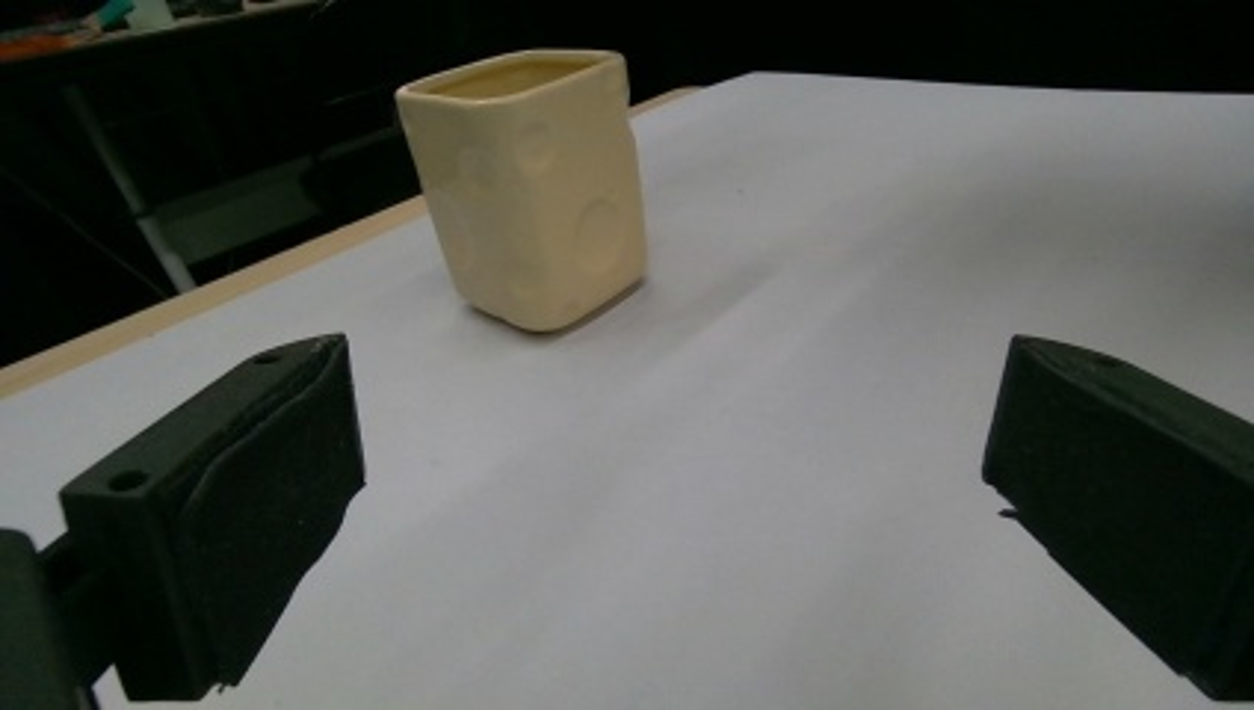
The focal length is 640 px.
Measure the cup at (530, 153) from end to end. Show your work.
Real size ≈ 13.3 cm
Edges: (503, 57), (578, 322)
Size in the image = sqrt((578 - 503)^2 + (322 - 57)^2) = 275 px
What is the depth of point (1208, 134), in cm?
41.9
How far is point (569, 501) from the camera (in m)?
0.222
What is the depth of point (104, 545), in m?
0.057
